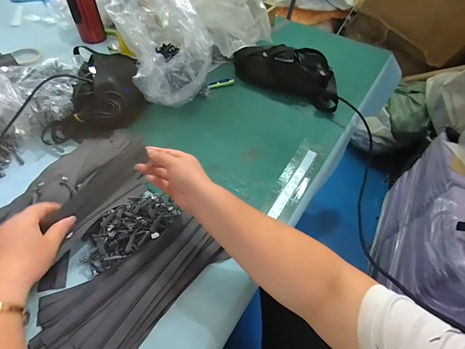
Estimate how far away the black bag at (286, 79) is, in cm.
73.9
